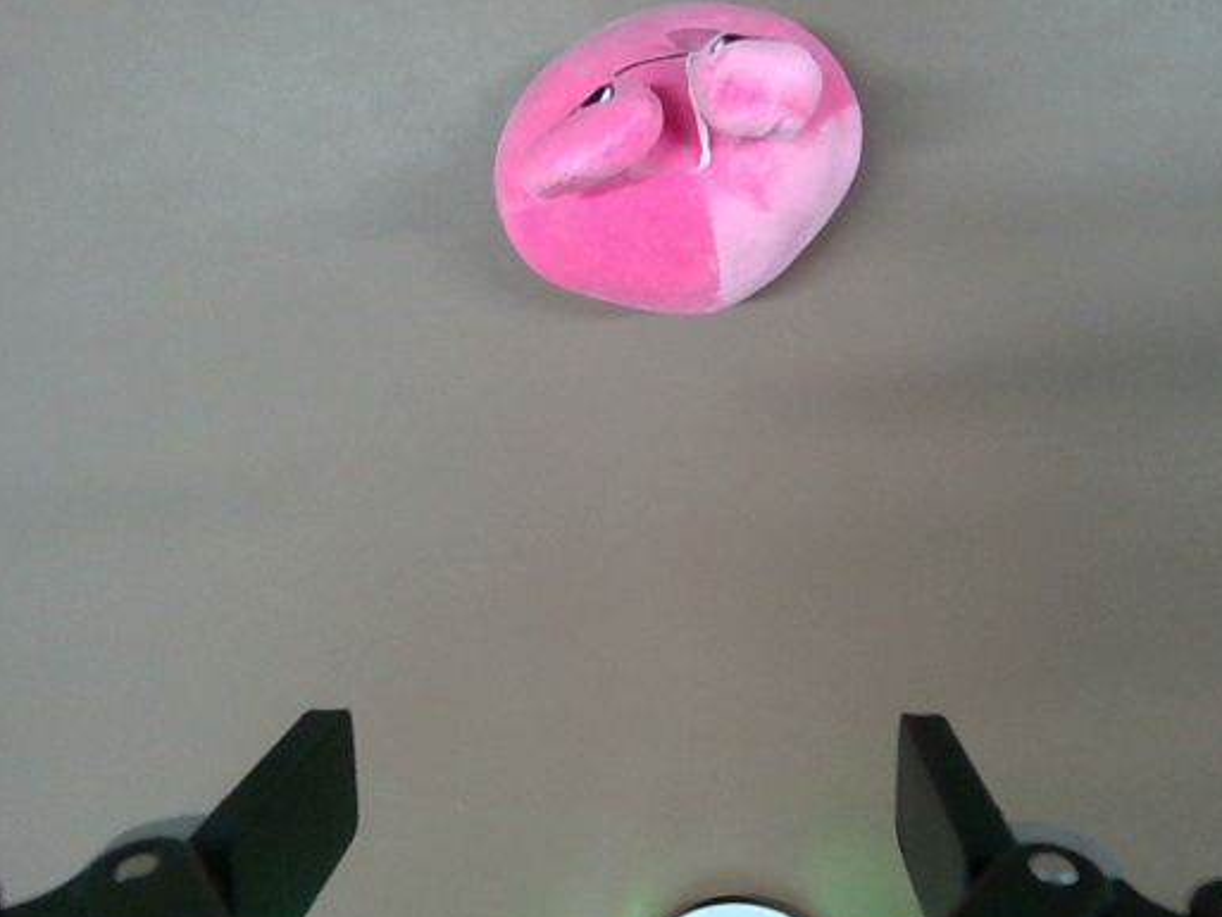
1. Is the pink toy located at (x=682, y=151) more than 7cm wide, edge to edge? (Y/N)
Y
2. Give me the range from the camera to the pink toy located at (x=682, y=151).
About 37.1cm from the camera.
